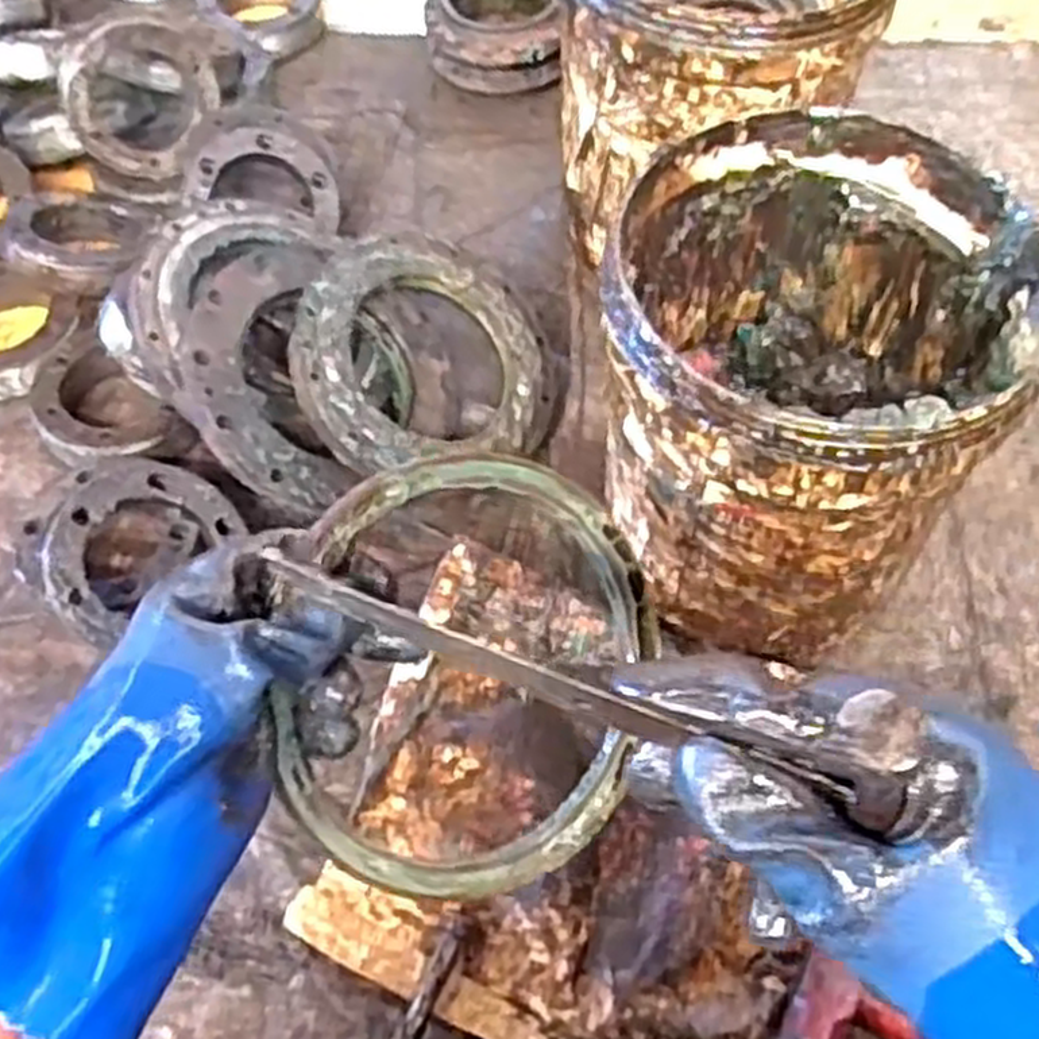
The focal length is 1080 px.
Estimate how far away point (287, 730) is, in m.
0.471
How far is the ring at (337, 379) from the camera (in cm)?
100.8
